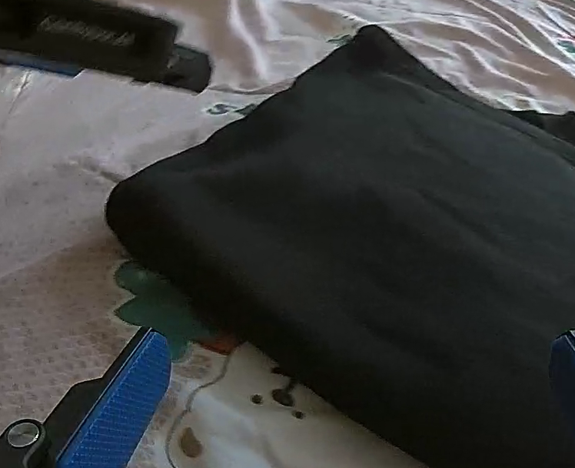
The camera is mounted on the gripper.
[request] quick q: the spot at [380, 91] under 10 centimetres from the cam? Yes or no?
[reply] no
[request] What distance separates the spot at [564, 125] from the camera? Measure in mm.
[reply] approximately 265 millimetres
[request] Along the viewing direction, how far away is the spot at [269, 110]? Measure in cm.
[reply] approximately 24.2 centimetres
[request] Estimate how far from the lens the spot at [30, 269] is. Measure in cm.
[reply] approximately 18.4 centimetres
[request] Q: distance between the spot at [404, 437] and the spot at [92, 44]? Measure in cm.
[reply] approximately 15.0 centimetres
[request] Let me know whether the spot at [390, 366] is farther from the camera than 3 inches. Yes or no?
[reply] yes
